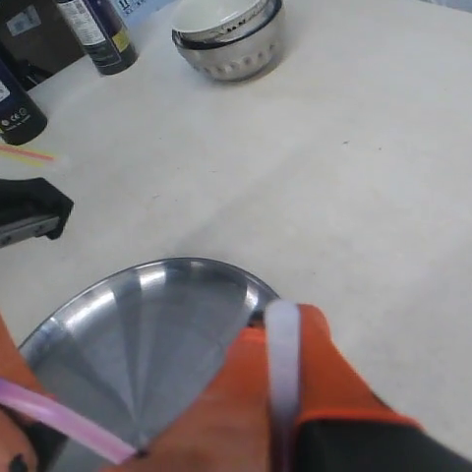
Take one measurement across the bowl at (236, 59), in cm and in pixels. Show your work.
Actual size ~ 11.2 cm
Edge pixels: (189, 62), (282, 31)
Apparent size = sqrt((282 - 189)**2 + (62 - 31)**2) = 98 px
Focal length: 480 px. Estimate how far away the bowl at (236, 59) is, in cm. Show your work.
Depth = focal length * actual size / apparent size = 480 * 11.2 / 98 = 54.9 cm
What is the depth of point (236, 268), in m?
0.373
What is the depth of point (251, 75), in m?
0.570
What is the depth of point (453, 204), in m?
0.367
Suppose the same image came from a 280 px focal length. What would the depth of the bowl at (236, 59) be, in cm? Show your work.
Depth = focal length * actual size / apparent size = 280 * 11.2 / 98 = 32.0 cm
